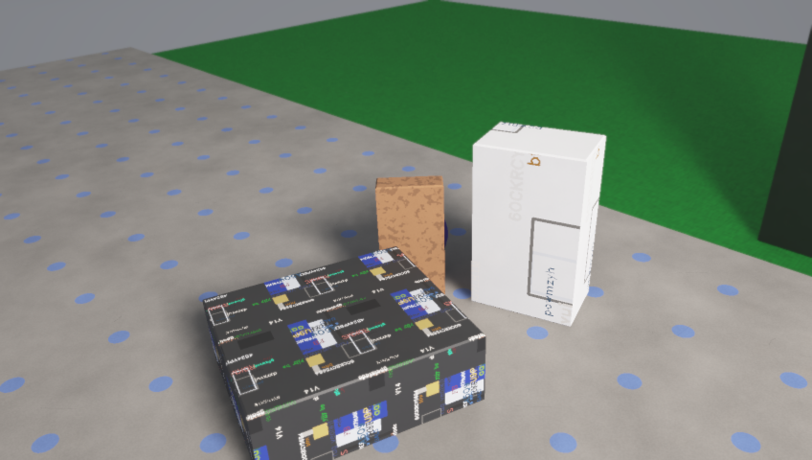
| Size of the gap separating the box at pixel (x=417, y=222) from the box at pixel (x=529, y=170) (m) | 0.016 |
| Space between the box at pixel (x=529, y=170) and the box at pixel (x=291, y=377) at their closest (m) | 0.036 |
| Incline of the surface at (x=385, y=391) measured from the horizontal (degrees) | 90 |
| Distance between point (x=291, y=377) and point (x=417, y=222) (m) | 0.122 |
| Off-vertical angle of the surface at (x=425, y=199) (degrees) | 0 |
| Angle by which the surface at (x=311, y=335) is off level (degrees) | 0 |
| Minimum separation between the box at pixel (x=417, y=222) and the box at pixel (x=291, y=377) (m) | 0.005 |
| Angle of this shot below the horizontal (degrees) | 28 |
